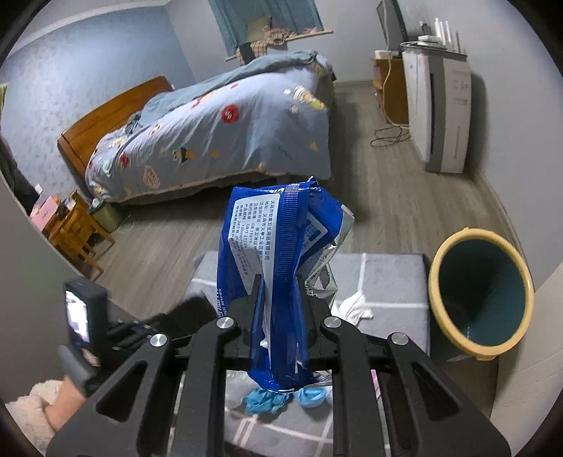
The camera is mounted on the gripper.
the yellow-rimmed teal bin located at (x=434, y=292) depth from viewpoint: 11 in
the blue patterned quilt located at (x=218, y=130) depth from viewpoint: 30 in
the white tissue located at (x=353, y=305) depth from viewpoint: 13 in
